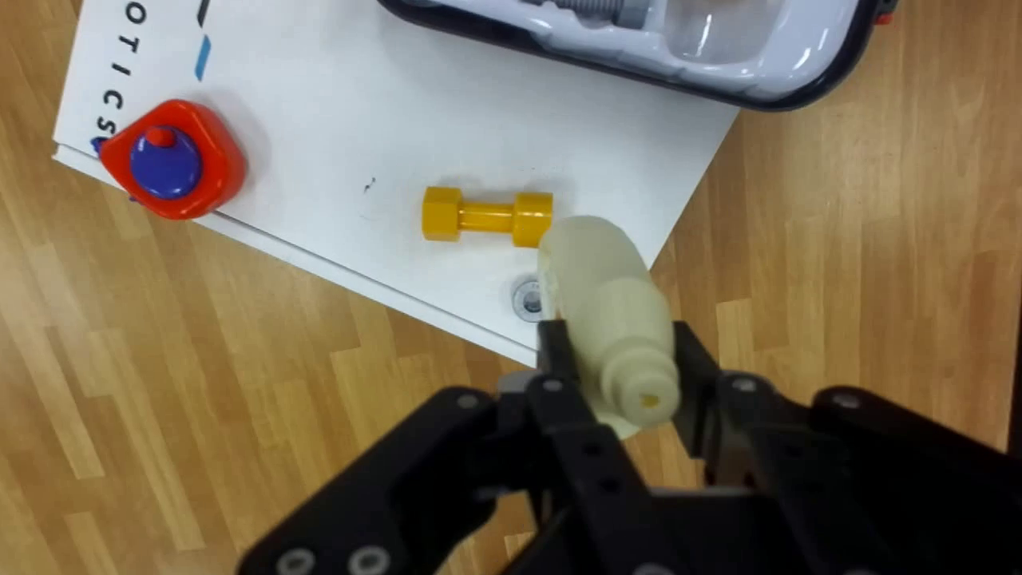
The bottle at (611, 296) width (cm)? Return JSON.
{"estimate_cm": 2.8}

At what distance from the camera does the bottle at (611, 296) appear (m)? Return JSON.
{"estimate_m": 0.151}

